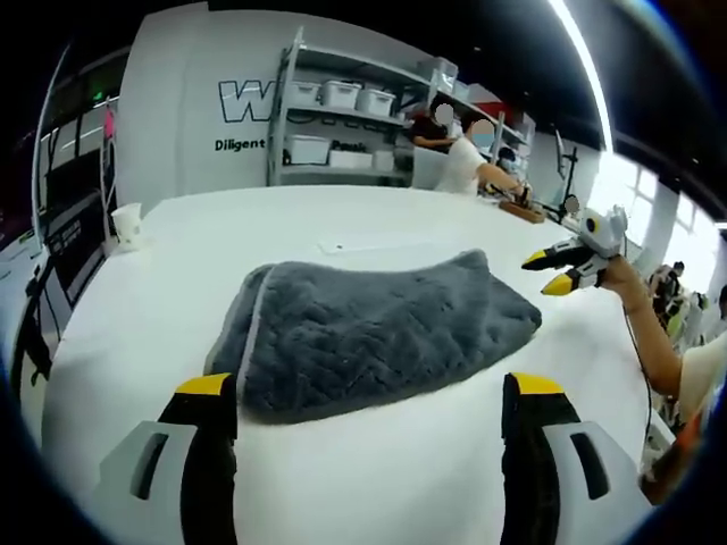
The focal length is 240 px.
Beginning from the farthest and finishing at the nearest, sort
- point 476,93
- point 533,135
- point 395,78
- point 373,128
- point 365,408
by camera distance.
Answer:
point 533,135
point 476,93
point 373,128
point 395,78
point 365,408

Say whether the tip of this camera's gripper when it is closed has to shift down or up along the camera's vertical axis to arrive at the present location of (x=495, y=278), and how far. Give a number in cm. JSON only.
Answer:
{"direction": "up", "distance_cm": 4.0}

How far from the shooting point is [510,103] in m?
3.267

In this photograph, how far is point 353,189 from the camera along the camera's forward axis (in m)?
0.946

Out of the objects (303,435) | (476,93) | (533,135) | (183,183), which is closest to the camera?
(303,435)

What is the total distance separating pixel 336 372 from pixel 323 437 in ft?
0.169

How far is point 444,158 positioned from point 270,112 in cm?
175.7

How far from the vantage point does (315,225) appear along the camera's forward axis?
0.503 m

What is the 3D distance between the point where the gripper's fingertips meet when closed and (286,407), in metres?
0.071

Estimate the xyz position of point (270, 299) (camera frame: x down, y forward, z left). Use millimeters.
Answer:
(25, 206, 89)

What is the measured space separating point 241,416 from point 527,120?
5.836 m

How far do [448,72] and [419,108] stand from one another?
2.101 ft

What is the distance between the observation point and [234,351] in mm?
167

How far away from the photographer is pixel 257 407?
5.46 inches

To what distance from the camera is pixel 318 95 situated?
1747 mm

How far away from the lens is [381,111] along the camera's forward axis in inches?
74.87

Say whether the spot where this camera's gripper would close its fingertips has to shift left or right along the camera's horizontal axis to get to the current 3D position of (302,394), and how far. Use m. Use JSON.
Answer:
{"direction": "left", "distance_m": 0.042}

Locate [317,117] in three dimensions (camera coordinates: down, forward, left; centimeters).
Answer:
(-166.1, 216.3, 54.6)

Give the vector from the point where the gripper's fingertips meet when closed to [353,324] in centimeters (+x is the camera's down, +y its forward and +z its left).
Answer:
(-0.6, 7.7, 1.0)

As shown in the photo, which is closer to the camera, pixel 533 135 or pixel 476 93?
pixel 476 93

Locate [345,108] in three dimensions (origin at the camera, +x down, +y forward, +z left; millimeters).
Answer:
(-1412, 1726, 194)

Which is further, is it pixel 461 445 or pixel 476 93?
pixel 476 93

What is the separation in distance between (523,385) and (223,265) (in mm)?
374

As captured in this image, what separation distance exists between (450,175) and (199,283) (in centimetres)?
151.0

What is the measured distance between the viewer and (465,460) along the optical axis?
12.9cm

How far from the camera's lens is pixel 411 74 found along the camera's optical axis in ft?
5.884

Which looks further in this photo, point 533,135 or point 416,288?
point 533,135
